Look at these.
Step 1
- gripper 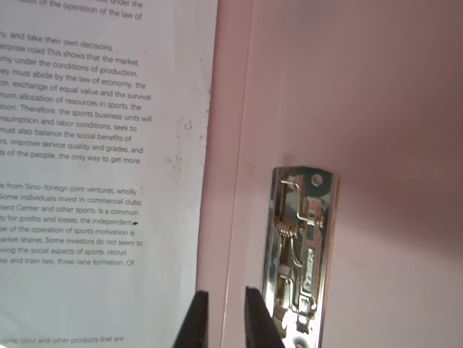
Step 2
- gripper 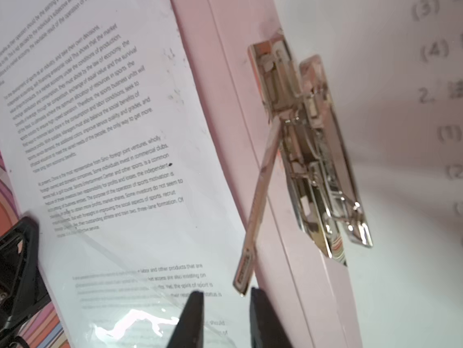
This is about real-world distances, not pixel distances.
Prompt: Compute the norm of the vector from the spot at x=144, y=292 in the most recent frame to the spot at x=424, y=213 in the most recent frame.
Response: Close to 8 in.

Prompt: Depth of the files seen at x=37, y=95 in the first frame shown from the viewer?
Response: Depth: 5 in.

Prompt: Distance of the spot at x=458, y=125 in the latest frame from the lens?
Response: The camera is 3 in from the spot at x=458, y=125 in the latest frame.

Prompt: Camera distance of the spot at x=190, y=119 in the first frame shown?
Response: 6 in, roughly.

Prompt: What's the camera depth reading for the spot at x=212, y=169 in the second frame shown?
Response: 6 in, roughly.

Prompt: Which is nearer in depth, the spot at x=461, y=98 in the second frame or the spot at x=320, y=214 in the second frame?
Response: That would be the spot at x=461, y=98 in the second frame.

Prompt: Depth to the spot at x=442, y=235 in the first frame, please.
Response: Approximately 5 in.

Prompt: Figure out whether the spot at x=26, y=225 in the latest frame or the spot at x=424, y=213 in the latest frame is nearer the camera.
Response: The spot at x=424, y=213 in the latest frame.

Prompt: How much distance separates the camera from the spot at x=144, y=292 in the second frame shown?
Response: The spot at x=144, y=292 in the second frame shown sits about 8 in away.

